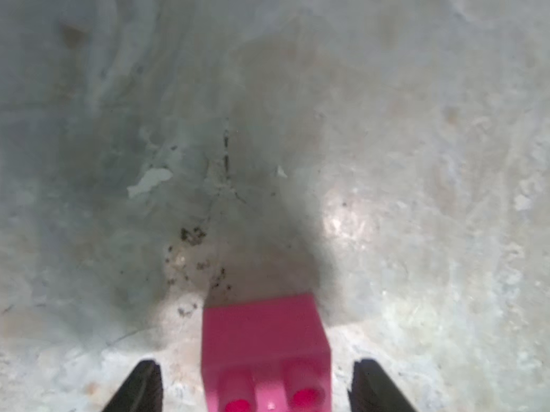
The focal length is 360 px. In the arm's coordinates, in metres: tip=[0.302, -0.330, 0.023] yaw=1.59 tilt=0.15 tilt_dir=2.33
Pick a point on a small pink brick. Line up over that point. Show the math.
Small pink brick: pixel (265, 375)
Spot straight below the gripper: (256, 374)
Gap right in the image: about 0.002 m
Gap up in the image: about 0.002 m
Image right, in the arm's axes = (cos(yaw), sin(yaw)) = (cos(1.59), sin(1.59)) = (-0.019, 1.000)
Image up, in the arm's axes = (-sin(yaw), cos(yaw)) = (-1.000, -0.019)
Move = gap right * image right + gap up * image up = 0.002 * (-0.019, 1.000) + 0.002 * (-1.000, -0.019) = (-0.002, 0.002) m
Target = tip + move = (0.302, -0.330) + (-0.002, 0.002) = (0.300, -0.328) m
Distance to move = sqrt((-0.002)^2 + 0.002^2) = 0.003 m
Lined up to begin with (within 0.02 m)? 0.003 < 0.02, so yes
